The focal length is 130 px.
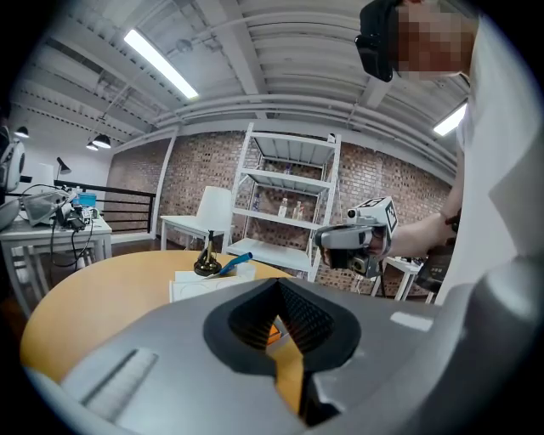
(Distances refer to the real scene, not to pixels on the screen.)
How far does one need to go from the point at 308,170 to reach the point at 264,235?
1060 millimetres

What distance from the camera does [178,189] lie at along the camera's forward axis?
6.433 feet

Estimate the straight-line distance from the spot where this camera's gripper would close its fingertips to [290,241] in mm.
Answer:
1587

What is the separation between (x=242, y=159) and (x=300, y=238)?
116.2 cm

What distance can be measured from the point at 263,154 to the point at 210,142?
1.085 m

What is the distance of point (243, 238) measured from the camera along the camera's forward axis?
5.617 feet

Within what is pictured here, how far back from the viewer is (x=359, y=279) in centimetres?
150.2

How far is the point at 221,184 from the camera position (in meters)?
1.833

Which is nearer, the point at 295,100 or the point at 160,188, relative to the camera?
the point at 295,100

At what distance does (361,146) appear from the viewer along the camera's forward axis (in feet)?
4.907

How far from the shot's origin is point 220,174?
183.6 centimetres

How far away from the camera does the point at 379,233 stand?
0.599 feet

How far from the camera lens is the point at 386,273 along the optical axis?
4.630 feet

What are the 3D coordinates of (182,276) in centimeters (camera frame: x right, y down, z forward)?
(-35.2, 23.3, 40.7)

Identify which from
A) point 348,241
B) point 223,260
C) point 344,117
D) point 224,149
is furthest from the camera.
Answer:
point 224,149

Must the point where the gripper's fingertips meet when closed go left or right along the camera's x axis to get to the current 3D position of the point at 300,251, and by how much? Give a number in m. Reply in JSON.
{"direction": "right", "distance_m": 0.325}

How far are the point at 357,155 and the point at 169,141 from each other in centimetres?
348.2

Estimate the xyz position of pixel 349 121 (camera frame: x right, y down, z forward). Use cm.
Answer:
(96.6, -121.5, 127.3)

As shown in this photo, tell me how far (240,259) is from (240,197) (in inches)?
54.69

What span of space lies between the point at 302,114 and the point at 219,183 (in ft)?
4.949

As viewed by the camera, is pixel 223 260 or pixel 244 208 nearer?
pixel 223 260

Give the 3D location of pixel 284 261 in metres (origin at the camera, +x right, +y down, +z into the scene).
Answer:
(0.095, 0.411, 1.129)

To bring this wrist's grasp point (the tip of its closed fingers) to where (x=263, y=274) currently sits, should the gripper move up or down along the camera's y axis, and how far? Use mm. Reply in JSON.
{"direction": "down", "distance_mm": 236}

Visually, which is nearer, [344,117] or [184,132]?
[344,117]

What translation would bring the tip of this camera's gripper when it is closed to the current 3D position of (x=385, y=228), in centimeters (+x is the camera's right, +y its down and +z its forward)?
(18.1, -3.2, 6.7)

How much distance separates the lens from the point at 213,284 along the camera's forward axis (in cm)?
32.5

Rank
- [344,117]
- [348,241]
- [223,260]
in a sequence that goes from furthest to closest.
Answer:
[344,117]
[223,260]
[348,241]
